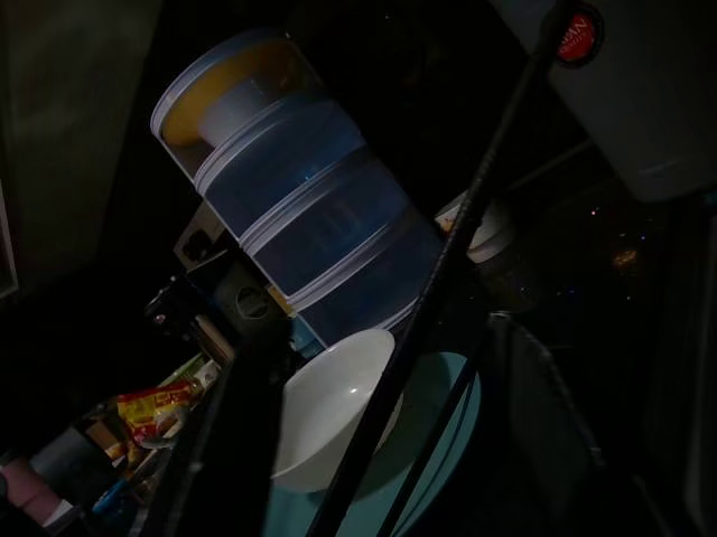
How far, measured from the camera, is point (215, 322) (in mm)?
825

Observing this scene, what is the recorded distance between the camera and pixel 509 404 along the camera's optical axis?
0.309 ft

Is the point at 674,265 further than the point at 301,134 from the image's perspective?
No

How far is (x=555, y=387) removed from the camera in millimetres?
78

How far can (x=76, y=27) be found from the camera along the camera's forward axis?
0.717m

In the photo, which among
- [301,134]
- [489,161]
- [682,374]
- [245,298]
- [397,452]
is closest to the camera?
[489,161]

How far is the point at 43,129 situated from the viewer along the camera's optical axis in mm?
866

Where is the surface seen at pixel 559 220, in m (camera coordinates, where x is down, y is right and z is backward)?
(-0.047, 0.232, -0.519)

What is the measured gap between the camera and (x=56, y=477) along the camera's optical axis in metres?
0.978

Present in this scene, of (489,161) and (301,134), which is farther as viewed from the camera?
(301,134)

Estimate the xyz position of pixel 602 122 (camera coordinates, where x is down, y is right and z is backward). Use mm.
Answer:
(-117, 205, -378)

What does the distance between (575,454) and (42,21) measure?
0.876 metres

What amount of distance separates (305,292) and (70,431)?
0.814 metres

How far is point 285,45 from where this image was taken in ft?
1.954

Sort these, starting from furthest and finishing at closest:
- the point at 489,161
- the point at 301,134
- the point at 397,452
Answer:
the point at 301,134, the point at 397,452, the point at 489,161

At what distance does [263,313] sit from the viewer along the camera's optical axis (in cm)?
86.3

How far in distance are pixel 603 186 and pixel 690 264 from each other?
0.723ft

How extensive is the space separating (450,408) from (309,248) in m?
0.358

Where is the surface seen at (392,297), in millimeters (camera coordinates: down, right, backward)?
(46, 44, -589)

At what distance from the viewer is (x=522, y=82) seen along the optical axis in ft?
0.382

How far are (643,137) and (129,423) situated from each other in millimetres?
1158

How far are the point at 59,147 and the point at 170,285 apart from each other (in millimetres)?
438
